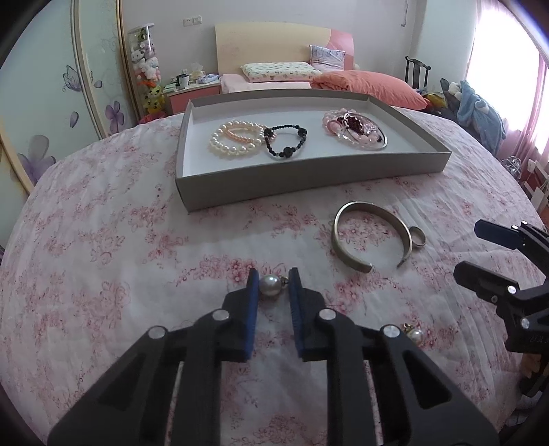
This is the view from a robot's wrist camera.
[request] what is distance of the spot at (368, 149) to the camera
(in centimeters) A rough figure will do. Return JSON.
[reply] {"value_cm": 23}
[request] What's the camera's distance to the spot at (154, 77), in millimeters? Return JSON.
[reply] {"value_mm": 1292}
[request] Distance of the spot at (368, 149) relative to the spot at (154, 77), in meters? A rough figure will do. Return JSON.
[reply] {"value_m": 1.97}
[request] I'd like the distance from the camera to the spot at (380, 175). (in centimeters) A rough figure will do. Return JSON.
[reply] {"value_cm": 19}
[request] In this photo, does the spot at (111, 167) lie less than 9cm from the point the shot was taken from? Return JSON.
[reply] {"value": false}
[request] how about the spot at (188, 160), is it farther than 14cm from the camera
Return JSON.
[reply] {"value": true}
